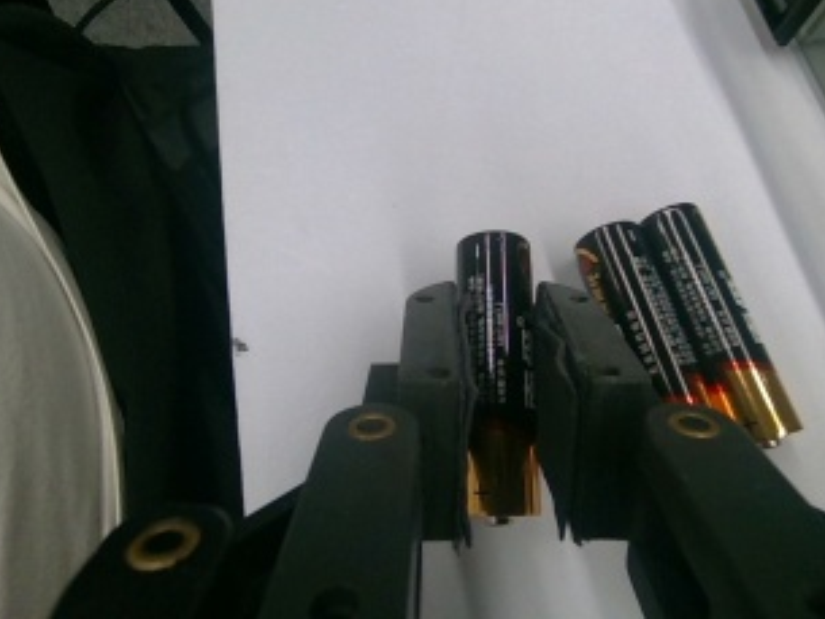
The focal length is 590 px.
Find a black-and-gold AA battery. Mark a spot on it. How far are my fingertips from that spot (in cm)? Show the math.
Where the fingertips would meet: at (492, 328), depth ≈ 11.2 cm
Black-and-gold AA battery: at (747, 393), depth ≈ 10.6 cm
Forward = object depth - fingertip depth = 10.6 - 11.2 = -0.6 cm
Right of the fingertips ≈ 4.6 cm
Down from the fingertips ≈ 1.1 cm
Straight-line distance = √(forward² + right² + down²) = √((-0.6)² + 4.6² + 1.1²) = 4.8 cm
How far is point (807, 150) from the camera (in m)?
0.143
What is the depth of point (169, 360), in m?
0.184
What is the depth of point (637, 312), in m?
0.114
